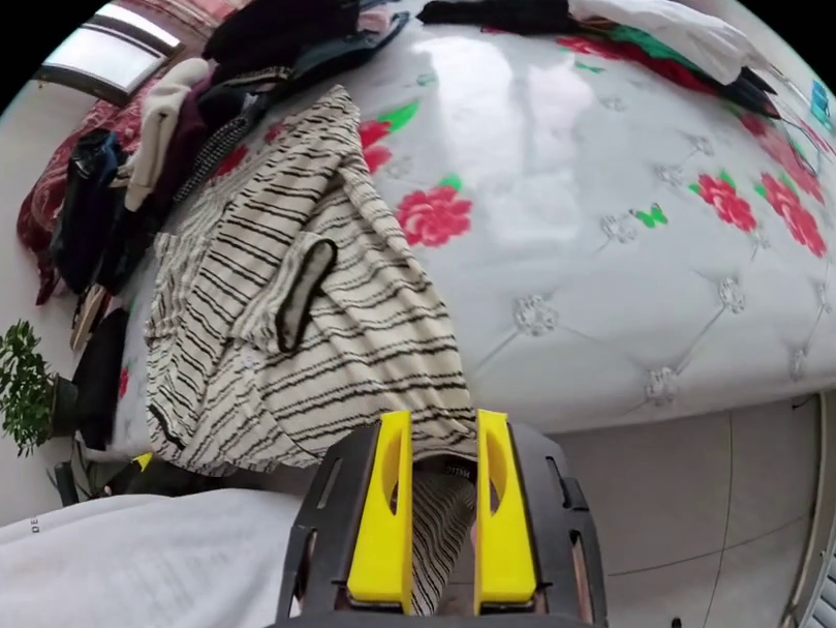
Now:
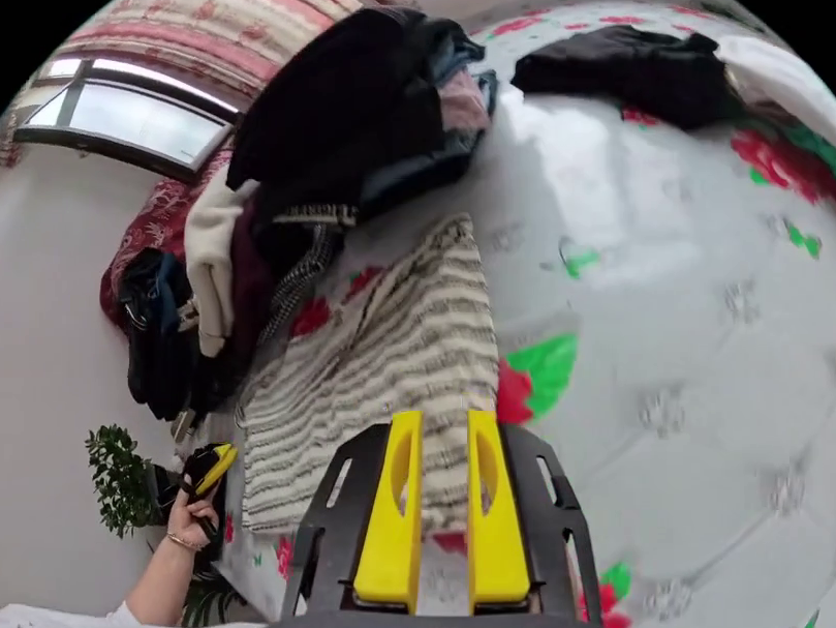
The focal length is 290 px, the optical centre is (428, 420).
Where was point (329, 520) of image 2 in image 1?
on the gripper
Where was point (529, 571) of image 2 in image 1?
on the gripper
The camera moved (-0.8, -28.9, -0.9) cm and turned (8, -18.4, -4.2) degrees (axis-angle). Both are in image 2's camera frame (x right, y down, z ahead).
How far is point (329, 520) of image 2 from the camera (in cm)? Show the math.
Same point in image 1: it moves with the camera, so can't triangulate
Depth by eye ≈ 7.5 cm
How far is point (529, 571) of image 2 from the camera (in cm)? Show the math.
Same point in image 1: it moves with the camera, so can't triangulate
Depth by eye ≈ 6.2 cm
